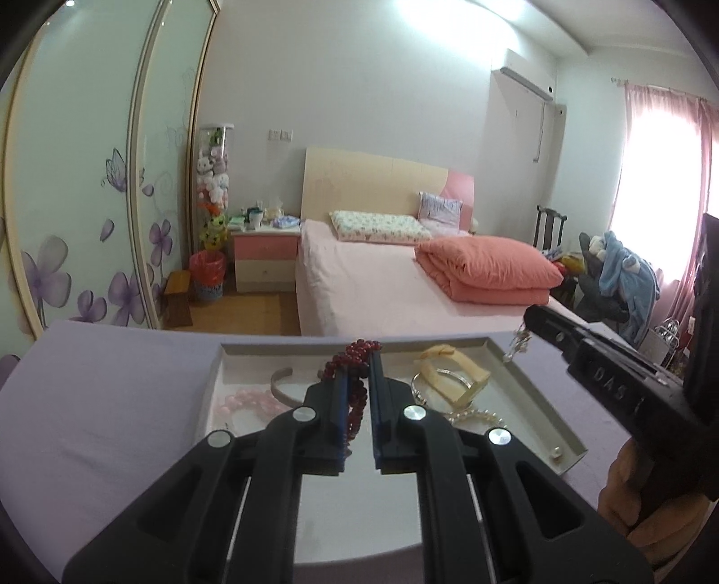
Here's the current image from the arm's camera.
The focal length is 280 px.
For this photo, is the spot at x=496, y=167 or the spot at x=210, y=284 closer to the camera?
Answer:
The spot at x=210, y=284.
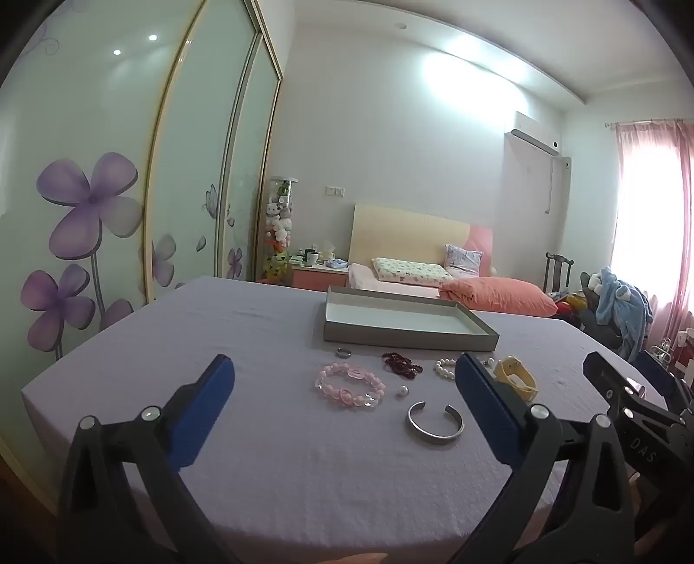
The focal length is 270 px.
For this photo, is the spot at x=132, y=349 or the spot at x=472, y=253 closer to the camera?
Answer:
The spot at x=132, y=349.
